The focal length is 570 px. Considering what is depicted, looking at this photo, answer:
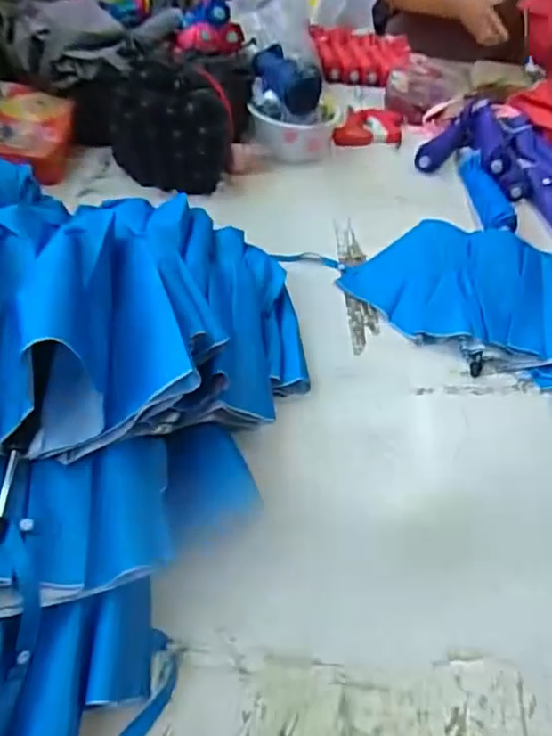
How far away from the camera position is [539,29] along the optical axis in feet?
4.831

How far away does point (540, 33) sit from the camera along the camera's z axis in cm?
147.4

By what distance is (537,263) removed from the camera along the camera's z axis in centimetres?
93.5

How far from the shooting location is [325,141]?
3.657ft

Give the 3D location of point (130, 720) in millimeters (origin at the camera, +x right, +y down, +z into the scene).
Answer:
(-119, 289, 468)

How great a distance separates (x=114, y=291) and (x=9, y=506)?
0.244 metres

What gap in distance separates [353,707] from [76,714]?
0.230 meters

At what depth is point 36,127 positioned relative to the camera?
100.9 cm

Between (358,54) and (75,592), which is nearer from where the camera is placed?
(75,592)

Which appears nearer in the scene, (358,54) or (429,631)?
(429,631)

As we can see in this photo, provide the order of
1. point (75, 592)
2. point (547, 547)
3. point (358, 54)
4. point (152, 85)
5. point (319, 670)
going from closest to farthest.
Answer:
point (75, 592) → point (319, 670) → point (547, 547) → point (152, 85) → point (358, 54)

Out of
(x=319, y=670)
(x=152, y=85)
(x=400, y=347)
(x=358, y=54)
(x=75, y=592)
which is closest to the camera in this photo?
(x=75, y=592)

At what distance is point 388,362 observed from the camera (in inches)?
30.35

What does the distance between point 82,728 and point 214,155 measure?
86.5 cm

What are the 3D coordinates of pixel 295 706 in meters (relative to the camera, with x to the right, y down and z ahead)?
(0.017, 0.292, 0.492)

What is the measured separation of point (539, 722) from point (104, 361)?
50.8 cm

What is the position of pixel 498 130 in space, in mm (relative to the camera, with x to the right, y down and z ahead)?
(492, -526, 1264)

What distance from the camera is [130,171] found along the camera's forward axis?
1.024 metres

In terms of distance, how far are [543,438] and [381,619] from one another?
12.97 inches

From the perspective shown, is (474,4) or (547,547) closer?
(547,547)

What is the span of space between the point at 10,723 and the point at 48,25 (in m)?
1.071

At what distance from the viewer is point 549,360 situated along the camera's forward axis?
780 millimetres

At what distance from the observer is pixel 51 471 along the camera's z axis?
51.7 centimetres
